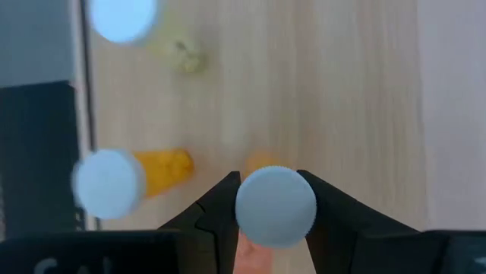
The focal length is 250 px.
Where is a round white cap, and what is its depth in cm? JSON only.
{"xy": [108, 175], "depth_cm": 9.1}
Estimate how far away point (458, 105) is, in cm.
16.7
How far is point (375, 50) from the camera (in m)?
0.133
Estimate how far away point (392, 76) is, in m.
0.132
